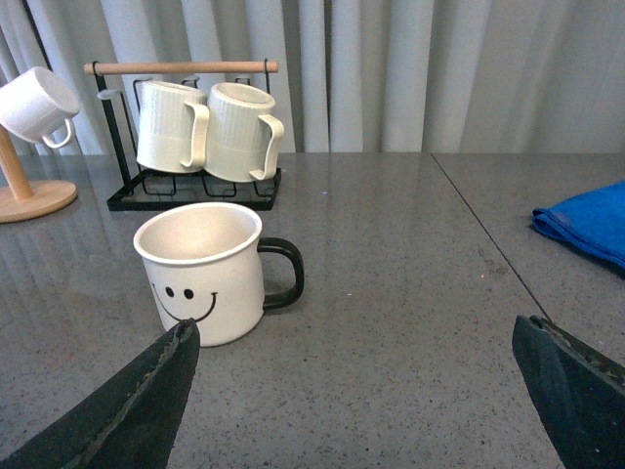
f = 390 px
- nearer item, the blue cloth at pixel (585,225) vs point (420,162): blue cloth at pixel (585,225)
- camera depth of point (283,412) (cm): 25.9
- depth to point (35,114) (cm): 48.3
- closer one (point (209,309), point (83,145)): point (209,309)
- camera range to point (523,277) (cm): 38.8
